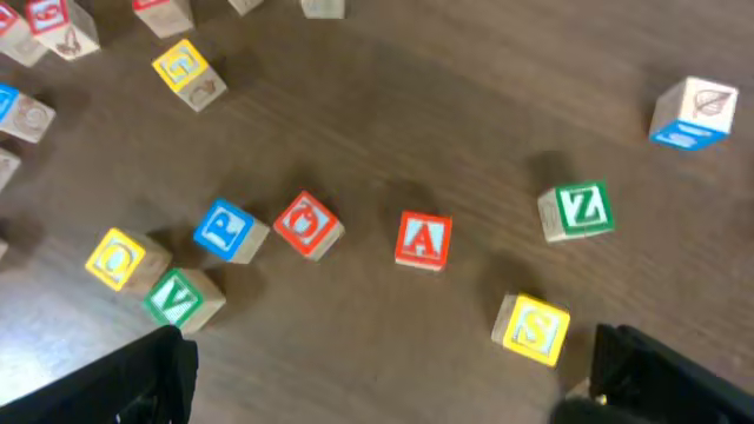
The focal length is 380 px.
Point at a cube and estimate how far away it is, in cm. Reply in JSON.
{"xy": [423, 239], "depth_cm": 22.8}
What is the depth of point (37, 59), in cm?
31.1
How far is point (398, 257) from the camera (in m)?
0.229
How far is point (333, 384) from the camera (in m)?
0.245
